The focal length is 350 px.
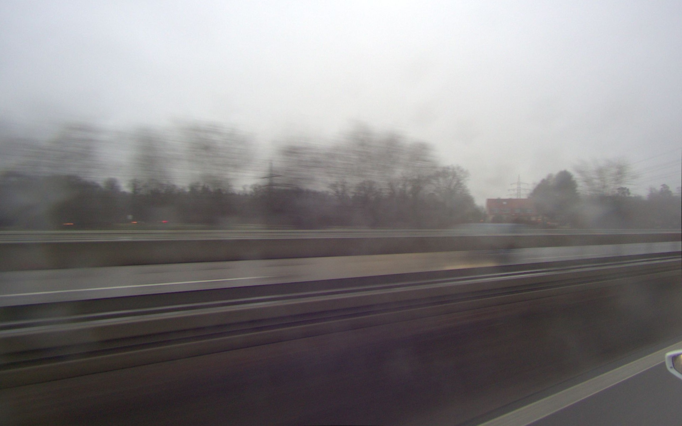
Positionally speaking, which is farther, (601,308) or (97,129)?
(97,129)

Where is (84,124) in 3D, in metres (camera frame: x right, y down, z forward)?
(-12.45, -4.20, 16.81)

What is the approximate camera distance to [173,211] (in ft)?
60.5

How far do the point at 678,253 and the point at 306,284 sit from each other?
31.0 feet

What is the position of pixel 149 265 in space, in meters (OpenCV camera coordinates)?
(-1.42, 0.35, 2.55)

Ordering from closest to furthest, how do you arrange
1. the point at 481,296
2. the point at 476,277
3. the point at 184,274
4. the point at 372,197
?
the point at 184,274, the point at 481,296, the point at 476,277, the point at 372,197

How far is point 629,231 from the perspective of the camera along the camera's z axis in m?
6.50

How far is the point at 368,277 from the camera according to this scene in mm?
4187

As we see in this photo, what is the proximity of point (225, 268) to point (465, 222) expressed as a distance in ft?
96.6

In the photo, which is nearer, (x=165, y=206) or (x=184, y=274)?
(x=184, y=274)

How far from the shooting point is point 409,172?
26.5m

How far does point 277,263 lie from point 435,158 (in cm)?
2464

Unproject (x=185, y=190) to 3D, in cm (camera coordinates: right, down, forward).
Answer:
(-839, -130, 1858)

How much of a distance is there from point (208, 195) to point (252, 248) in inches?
727

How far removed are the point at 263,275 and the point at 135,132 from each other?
19.2 metres

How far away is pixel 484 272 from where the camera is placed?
5164 mm

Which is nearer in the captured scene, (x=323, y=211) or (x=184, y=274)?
(x=184, y=274)

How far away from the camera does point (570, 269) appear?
16.7 ft

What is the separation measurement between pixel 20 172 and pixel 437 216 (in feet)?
81.5

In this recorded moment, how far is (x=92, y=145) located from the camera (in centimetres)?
1651

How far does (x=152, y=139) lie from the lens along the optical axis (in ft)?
61.9

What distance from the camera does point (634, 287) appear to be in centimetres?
696

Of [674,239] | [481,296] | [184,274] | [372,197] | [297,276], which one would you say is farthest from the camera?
[372,197]
